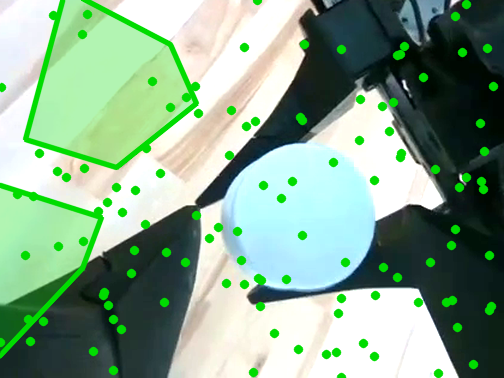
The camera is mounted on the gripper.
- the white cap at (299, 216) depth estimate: 9.6 cm
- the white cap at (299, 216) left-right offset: 0.5 cm to the left
